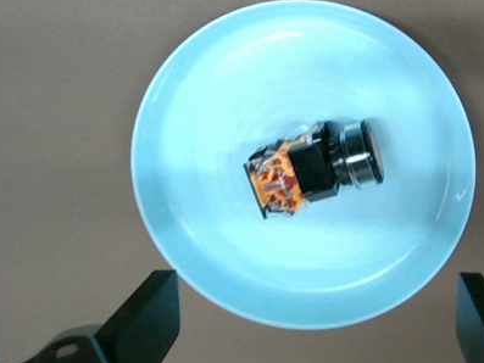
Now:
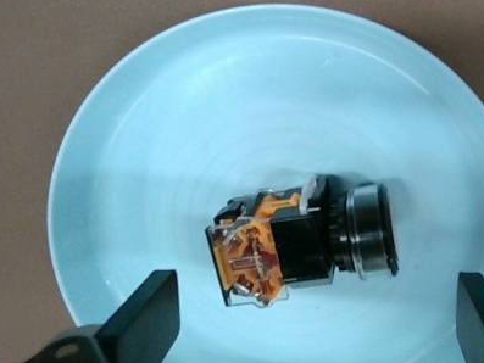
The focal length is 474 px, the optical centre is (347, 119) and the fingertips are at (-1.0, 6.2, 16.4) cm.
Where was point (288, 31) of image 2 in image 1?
[284, 19]
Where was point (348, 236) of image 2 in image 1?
[343, 159]
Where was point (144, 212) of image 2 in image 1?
[197, 165]
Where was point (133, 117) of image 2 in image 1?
[182, 95]
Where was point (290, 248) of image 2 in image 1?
[304, 170]
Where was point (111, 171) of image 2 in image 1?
[171, 137]
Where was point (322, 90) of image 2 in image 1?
[315, 60]
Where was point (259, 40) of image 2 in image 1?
[264, 29]
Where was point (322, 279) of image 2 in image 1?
[329, 191]
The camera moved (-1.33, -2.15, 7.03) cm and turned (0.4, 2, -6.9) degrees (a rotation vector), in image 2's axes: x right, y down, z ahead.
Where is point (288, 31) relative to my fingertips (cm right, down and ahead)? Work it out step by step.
Same point in image 1: (284, 19)
Lens distortion: small
Corrected for the turn = (284, 19) rotated by (-0.4, -2, 6.9) degrees = (280, 14)
Parallax in y = 14 − 31 = -17 px
Pixels from centre = 14 − 119 = -105 px
Depth = (focal length × move down − pixels from centre × move ahead) / parallax = (474 × (-2.15) − (-105) × 7.03) / (-17) = (-1019.1 − (-738.15)) / (-17) = -280.95 / (-17) = 16.5 cm
Right of the camera = (x − centre x) × depth / focal length = (288 − 347) × 16.5 / 474 = -2.1 cm
Down from the camera = (y − centre y) × depth / focal length = (31 − 119) × 16.5 / 474 = -3.1 cm
Offset = (right, down, depth) − fingertips = (-2.1, -3.1, 16.5) − (-1.0, 6.2, 16.4) = (-1.1, -9.3, 0.1) cm
Would the fingertips close on that exact spot? no
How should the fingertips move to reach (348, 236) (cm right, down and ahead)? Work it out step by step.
Same point in image 1: (343, 159)
Lens distortion: small
Corrected for the turn = (343, 159) rotated by (-0.4, -2, 6.9) degrees = (321, 161)
Parallax in y = 161 − 236 = -75 px
Pixels from centre = 161 − 119 = 42 px
Depth = (focal length × move down − pixels from centre × move ahead) / parallax = (474 × (-2.15) − 42 × 7.03) / (-75) = (-1019.1 − 295.26) / (-75) = -1314.36 / (-75) = 17.5 cm
Right of the camera = (x − centre x) × depth / focal length = (348 − 347) × 17.5 / 474 = 0.0 cm
Down from the camera = (y − centre y) × depth / focal length = (236 − 119) × 17.5 / 474 = 4.3 cm
Offset = (right, down, depth) − fingertips = (0.0, 4.3, 17.5) − (-1.0, 6.2, 16.4) = (1.0, -1.9, 1.1) cm
Would the fingertips close on that exact spot? maybe
